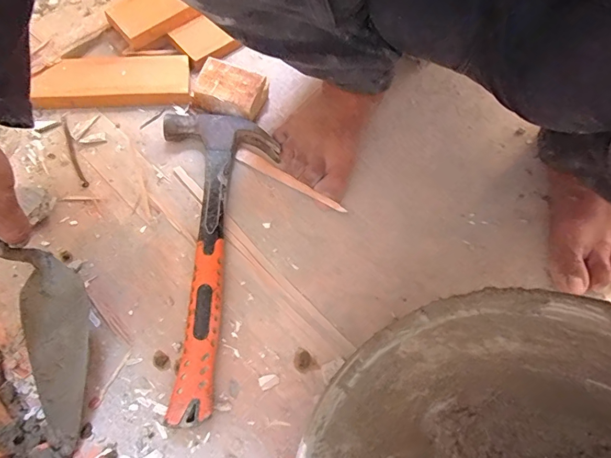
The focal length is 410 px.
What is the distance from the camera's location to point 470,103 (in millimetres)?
506

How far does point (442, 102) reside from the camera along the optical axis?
0.505 metres

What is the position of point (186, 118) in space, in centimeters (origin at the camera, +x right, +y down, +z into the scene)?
(-13.0, -12.0, 43.1)

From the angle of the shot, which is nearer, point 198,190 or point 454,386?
point 454,386

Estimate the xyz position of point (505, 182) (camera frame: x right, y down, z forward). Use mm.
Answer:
(220, -52, 472)

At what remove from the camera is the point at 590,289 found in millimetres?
422

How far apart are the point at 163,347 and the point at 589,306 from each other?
31.6cm

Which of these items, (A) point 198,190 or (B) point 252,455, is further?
(A) point 198,190

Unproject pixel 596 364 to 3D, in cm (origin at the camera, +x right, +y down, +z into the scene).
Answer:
(15.5, 7.3, 23.2)

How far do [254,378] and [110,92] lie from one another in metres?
0.351

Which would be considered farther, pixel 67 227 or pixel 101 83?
pixel 101 83

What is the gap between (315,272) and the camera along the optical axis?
1.341 ft

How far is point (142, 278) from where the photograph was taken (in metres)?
0.385

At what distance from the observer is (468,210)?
17.81 inches

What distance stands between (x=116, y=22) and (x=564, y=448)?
57.8 cm

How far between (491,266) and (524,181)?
0.374ft

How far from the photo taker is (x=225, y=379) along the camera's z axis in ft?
1.173

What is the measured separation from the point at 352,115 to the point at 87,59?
1.054 feet

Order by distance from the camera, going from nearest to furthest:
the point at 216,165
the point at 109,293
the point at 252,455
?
1. the point at 252,455
2. the point at 109,293
3. the point at 216,165

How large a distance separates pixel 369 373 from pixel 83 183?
342mm

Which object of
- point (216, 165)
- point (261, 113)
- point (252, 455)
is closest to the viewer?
point (252, 455)

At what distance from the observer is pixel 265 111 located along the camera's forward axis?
479 millimetres

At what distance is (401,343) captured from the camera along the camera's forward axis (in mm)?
286
